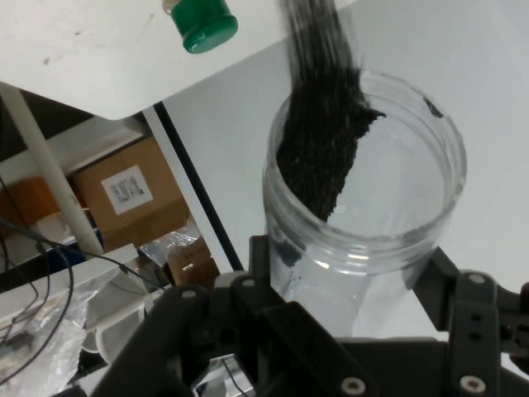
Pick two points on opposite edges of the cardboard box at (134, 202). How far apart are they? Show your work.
Actual size ~ 23.3 cm
Edges: (111, 156), (152, 239)
Size in the image = sqrt((152 - 111)**2 + (239 - 156)**2) = 93 px
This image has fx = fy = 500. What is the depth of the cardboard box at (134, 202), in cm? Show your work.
Depth = focal length * actual size / size in the image = 500 * 23.3 / 93 = 125.3 cm
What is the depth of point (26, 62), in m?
0.445
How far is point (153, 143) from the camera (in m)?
1.249
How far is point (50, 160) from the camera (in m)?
1.052
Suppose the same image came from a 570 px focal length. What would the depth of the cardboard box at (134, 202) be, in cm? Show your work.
Depth = focal length * actual size / size in the image = 570 * 23.3 / 93 = 142.8 cm
